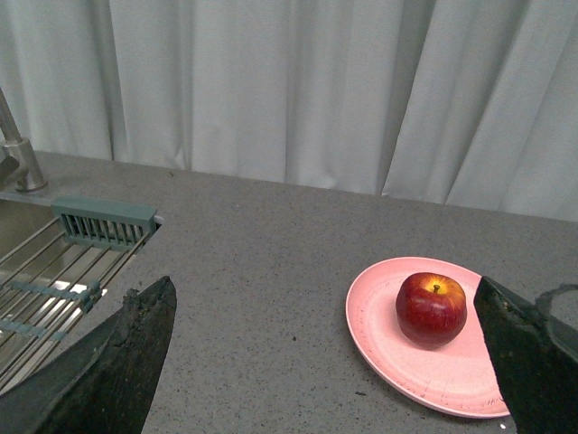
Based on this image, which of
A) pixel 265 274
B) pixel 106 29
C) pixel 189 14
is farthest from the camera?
pixel 106 29

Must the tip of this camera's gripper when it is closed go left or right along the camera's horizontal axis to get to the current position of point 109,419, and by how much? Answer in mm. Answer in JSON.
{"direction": "left", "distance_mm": 45}

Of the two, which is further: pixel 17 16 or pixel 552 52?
pixel 17 16

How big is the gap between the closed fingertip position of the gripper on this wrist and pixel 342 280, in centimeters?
42.7

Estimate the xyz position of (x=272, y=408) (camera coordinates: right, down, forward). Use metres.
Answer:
(-0.016, 0.185, 0.356)

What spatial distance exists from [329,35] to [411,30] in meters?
0.132

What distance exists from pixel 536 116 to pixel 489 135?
7.1cm

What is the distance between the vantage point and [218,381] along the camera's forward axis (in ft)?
1.240

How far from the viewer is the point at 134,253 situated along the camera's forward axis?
2.048 feet

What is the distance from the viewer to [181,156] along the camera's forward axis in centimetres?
79.8

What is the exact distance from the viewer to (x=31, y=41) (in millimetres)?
697

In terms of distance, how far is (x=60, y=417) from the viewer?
5.7 cm

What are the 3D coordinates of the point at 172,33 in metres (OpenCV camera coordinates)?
(-0.213, -0.345, 0.653)

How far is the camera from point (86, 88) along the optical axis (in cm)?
73.3

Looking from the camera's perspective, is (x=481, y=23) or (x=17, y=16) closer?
(x=481, y=23)

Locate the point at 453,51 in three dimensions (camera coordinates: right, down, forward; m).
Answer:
(0.260, -0.268, 0.563)

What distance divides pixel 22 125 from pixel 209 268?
650mm

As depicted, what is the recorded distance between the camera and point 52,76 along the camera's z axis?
73.1cm

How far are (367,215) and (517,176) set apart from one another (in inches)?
11.25

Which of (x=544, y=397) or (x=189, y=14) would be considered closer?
(x=544, y=397)

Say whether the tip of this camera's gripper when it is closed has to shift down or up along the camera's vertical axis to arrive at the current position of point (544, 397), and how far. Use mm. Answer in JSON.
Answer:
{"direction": "down", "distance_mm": 19}

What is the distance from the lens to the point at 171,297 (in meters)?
0.097

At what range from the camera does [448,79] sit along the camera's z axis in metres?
0.585

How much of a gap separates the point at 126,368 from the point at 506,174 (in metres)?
0.725

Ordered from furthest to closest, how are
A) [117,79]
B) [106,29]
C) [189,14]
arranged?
[117,79]
[106,29]
[189,14]

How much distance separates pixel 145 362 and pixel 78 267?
62.1 centimetres

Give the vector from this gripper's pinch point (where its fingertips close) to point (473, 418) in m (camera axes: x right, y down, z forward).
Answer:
(0.165, 0.167, 0.237)
